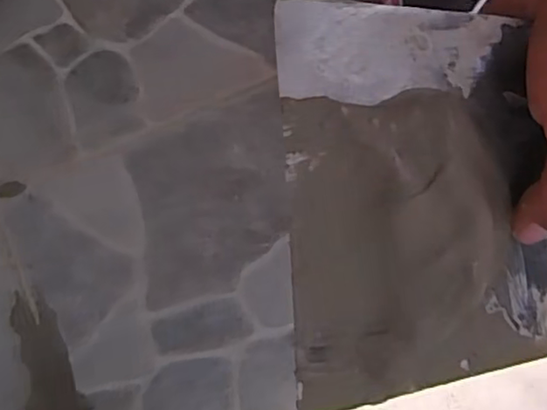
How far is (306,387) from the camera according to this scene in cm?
23.2

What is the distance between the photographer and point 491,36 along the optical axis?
20.3 centimetres

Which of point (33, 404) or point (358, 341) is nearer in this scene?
point (358, 341)

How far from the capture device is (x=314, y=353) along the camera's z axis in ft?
0.749

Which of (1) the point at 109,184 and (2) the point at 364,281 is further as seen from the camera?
(1) the point at 109,184

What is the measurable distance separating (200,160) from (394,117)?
0.876ft

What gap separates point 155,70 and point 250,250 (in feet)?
0.486

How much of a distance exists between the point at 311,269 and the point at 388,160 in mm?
46

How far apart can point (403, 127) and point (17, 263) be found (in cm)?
34.3

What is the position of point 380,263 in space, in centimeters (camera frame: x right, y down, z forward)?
(3.7, 1.9, 21.6)

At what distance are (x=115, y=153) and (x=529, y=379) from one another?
317 millimetres

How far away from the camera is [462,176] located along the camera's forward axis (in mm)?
201

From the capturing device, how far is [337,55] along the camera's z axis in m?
0.203

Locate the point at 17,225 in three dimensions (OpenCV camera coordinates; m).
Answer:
(-0.173, 0.011, 0.467)

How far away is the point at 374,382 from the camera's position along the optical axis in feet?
0.756

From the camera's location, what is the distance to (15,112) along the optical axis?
0.475 meters

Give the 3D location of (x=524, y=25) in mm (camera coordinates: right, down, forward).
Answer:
(85, -61, 201)

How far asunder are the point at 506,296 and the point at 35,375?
0.333m

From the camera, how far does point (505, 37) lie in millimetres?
203

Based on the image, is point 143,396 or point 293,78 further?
point 143,396

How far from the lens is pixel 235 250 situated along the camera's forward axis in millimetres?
447
